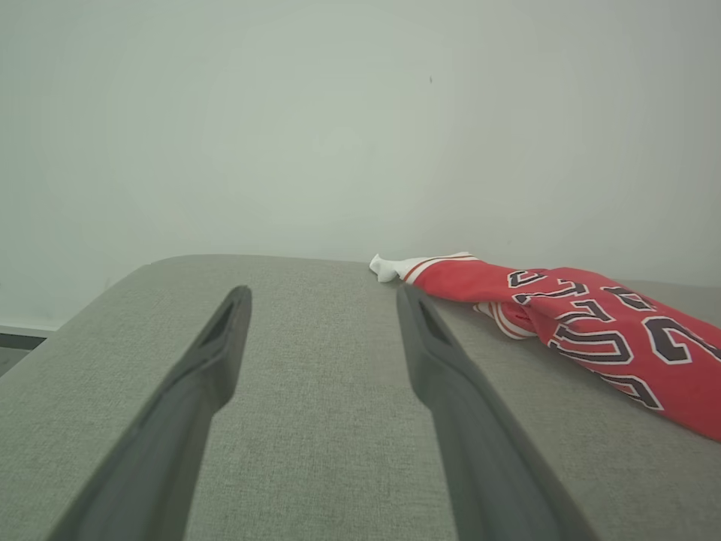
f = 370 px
1. Determine whether the surface at (709, 243) is positioned farther from the camera than the jersey located at (702, 382). True or false?
true
2. How far from the surface at (294, 420) is the jersey located at (702, 382)?
approximately 29.1cm
3. is the surface at (487, 175) behind the surface at (294, 420) depth-wise
True or false?
true
